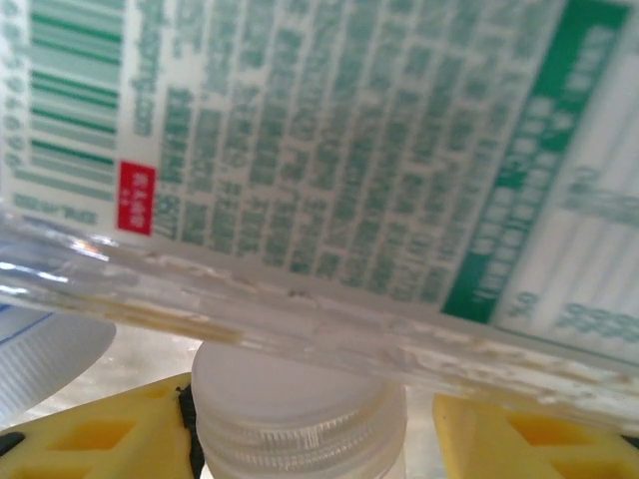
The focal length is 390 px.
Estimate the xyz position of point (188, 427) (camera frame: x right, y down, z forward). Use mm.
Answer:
(-27, 38, 81)

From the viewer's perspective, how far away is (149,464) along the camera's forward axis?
64 mm

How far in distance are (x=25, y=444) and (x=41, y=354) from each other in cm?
1.7

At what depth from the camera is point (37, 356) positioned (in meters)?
0.072

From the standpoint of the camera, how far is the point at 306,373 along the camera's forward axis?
6.9cm

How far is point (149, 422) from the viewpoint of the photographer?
67 millimetres

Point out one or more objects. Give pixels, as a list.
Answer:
- green-labelled bottle (329, 150)

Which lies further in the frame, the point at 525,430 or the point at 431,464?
the point at 431,464

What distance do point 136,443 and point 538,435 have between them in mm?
70

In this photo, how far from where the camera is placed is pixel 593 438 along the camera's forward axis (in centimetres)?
6.2

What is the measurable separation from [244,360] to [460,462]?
0.048 meters

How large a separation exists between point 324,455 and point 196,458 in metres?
0.038

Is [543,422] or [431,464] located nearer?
[543,422]

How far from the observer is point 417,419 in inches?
4.60

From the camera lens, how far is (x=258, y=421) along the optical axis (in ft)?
0.208

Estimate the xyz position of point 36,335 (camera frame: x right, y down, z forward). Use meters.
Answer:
(-0.052, 0.017, 0.071)

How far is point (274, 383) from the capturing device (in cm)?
6.8
